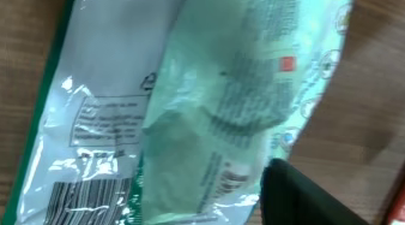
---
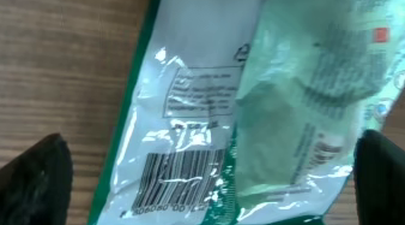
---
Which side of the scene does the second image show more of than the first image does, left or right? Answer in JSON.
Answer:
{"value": "left"}
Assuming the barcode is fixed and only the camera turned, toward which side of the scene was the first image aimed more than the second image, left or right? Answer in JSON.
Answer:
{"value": "right"}
